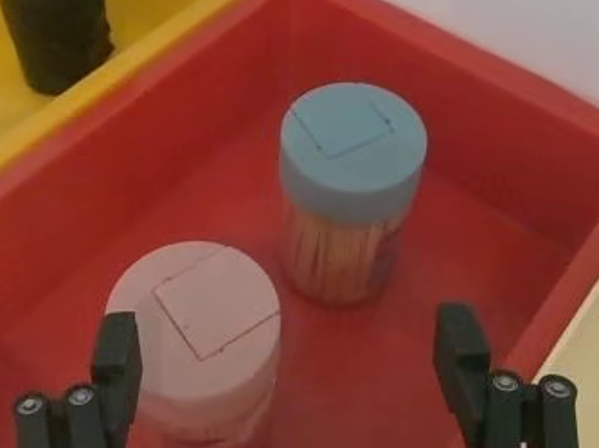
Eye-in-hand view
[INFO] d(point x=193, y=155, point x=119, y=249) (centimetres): 5.3
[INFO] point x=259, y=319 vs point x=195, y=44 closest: point x=259, y=319
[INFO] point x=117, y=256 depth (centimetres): 29.5
